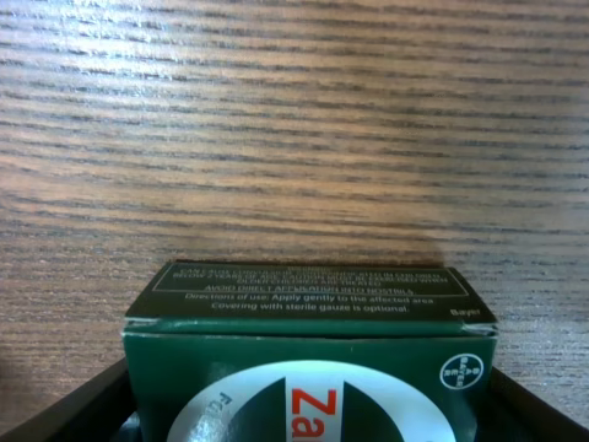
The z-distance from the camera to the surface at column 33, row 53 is 7.7 centimetres.
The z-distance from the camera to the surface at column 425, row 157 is 8.0 centimetres.
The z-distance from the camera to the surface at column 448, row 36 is 7.2 centimetres.
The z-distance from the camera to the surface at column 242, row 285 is 7.9 centimetres.
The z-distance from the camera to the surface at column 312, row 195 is 8.4 centimetres.
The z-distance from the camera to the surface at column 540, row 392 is 9.8 centimetres.
